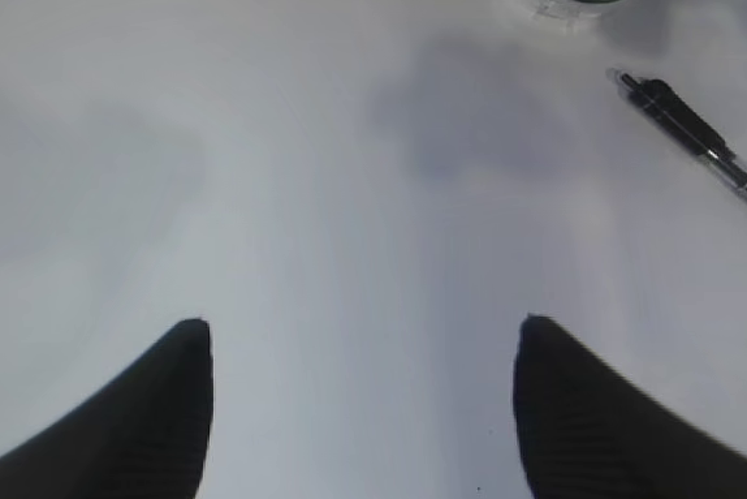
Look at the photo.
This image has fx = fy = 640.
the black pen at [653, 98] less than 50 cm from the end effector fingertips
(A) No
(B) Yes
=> B
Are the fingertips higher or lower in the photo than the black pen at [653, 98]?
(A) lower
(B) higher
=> A
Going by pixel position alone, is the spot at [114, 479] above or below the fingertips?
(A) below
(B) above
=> A
